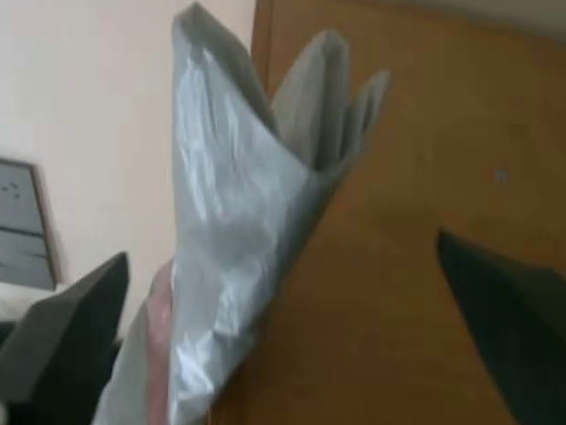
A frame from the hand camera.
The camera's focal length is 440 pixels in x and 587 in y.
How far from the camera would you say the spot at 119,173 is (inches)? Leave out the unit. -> 19.2
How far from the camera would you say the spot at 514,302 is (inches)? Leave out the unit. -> 4.1
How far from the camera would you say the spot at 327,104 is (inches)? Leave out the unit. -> 5.0
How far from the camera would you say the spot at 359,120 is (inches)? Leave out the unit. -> 5.1
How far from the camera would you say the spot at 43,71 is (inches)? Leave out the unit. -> 16.7
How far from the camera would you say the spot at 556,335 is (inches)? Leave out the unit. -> 3.7
